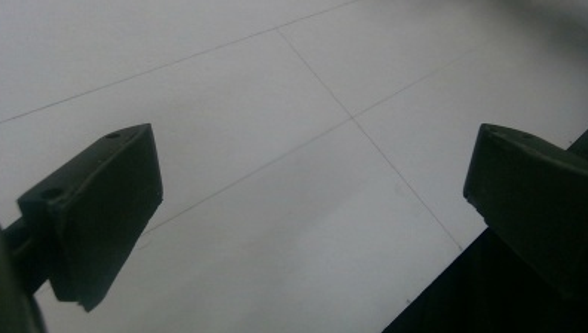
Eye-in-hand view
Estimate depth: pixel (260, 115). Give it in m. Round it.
0.21 metres or so.
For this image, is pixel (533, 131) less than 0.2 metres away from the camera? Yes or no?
no
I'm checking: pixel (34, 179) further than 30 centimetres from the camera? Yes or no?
no
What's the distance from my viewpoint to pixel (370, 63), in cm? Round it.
Roughly 25 centimetres.
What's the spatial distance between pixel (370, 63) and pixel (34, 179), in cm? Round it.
23 centimetres
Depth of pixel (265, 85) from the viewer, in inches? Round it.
The camera is 9 inches from pixel (265, 85).
